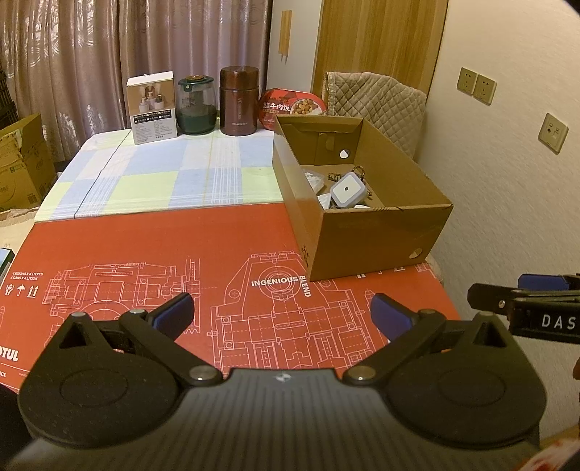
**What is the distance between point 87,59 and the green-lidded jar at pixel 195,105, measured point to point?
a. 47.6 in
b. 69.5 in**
a. 47.6 in

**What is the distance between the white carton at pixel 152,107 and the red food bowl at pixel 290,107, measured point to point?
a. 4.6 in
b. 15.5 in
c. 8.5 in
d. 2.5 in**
b. 15.5 in

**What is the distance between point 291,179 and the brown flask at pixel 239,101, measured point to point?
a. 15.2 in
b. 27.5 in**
a. 15.2 in

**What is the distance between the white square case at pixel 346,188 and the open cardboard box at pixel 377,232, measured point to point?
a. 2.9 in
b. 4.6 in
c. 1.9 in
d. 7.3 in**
d. 7.3 in

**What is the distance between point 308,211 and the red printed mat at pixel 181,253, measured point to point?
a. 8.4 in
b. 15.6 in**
a. 8.4 in

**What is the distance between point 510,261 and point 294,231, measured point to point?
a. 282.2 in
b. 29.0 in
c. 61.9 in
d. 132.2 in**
b. 29.0 in

